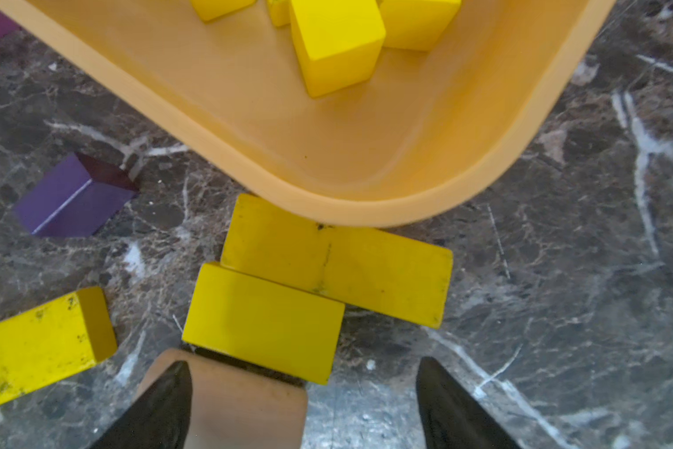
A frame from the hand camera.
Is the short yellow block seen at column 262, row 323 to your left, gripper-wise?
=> Yes
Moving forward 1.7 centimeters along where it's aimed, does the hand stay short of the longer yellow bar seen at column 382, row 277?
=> Yes
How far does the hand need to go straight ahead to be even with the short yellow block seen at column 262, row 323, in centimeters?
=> 2.3 centimeters in the pointing direction.
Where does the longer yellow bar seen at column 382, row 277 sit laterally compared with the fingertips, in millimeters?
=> Roughly 30 millimeters right.
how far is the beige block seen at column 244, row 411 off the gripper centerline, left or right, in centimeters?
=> It's 2.1 centimeters left.
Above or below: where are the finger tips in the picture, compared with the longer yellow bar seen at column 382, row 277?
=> The finger tips appear below the longer yellow bar seen at column 382, row 277 in the picture.
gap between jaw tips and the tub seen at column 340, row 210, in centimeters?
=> 5.6 centimeters.
